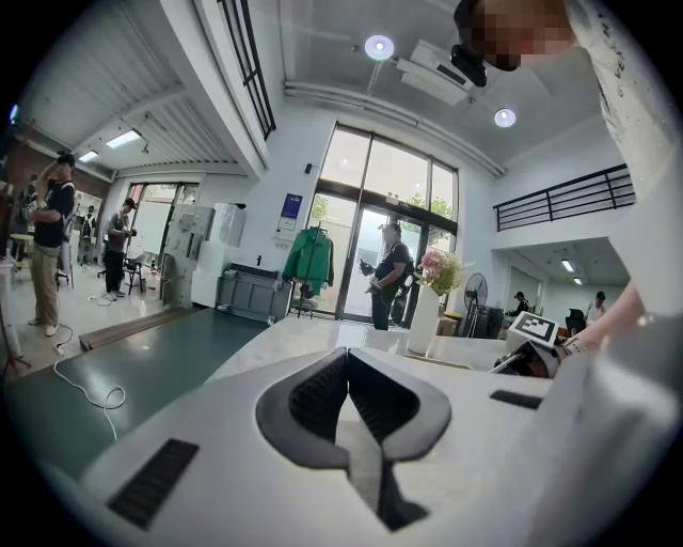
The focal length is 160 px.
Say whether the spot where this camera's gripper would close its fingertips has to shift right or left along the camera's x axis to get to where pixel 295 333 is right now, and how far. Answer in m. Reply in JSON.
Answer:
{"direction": "left", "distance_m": 0.145}

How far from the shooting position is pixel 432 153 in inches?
127.41

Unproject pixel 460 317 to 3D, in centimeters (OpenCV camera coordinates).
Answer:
(237.1, 95.7, 281.0)

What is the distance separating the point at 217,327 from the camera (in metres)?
1.516

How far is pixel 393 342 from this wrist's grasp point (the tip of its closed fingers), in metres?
0.440

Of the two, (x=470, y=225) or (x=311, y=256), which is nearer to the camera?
(x=311, y=256)

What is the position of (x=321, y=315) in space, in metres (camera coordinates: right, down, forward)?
(-0.427, 0.844, 2.960)

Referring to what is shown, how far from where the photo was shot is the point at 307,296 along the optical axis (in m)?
2.508

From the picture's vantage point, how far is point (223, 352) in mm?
1133

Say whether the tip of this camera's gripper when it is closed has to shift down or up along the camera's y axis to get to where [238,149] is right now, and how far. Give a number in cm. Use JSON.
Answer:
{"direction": "up", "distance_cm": 172.6}

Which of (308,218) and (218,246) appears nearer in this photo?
(218,246)

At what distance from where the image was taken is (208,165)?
2264mm

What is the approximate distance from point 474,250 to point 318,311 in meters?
3.796

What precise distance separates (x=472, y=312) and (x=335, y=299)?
8.873 feet

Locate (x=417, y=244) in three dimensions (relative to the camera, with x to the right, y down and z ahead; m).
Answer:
(1.583, -0.583, 3.275)

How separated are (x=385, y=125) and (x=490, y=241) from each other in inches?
151.08

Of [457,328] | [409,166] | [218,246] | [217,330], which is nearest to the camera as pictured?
[217,330]

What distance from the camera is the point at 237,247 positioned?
7.957ft

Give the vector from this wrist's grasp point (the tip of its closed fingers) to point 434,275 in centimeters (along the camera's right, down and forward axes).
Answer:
(24.4, -4.2, 30.4)

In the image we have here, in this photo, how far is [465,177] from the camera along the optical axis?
3.243 metres

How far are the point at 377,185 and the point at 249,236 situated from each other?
2704mm

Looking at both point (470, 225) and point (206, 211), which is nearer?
point (206, 211)

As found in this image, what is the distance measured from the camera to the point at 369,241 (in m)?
3.155

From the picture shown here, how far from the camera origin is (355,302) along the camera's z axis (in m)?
3.099

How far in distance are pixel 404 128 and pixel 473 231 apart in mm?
2912

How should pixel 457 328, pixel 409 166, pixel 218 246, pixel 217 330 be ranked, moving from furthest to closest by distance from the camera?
pixel 409 166 > pixel 457 328 > pixel 218 246 > pixel 217 330

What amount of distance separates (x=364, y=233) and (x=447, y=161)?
3154 millimetres
